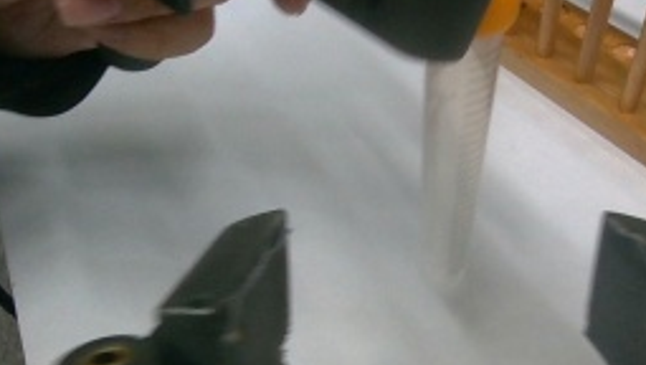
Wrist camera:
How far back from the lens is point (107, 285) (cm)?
About 26.8 cm
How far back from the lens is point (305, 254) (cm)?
About 26.4 cm
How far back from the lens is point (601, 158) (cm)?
About 27.8 cm
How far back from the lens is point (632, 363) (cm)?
About 8.1 cm
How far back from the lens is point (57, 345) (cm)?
About 25.0 cm
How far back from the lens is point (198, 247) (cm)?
About 27.6 cm
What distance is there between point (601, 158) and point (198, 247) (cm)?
About 21.2 cm
